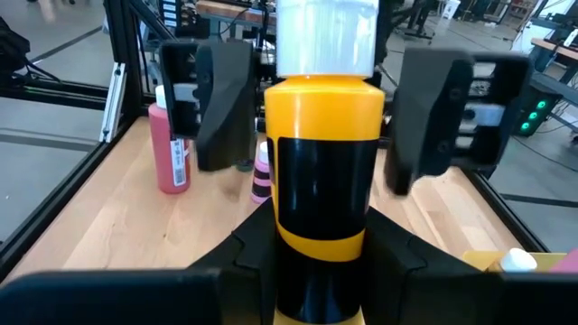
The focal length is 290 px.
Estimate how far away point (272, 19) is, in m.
1.66
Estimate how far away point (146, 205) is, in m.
0.43
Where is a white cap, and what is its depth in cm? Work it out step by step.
Pixel: (326, 27)
Endpoints: (277, 38), (375, 38)
Span in pixels = 375 − 277 = 98 px
Actual span ≈ 2.5 cm
Distance from the camera = focal length × actual span ÷ span in pixels = 290 × 2.5 ÷ 98 = 7.4 cm
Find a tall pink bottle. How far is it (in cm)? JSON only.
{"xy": [169, 147], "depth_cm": 40.2}
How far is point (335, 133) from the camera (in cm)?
7.1
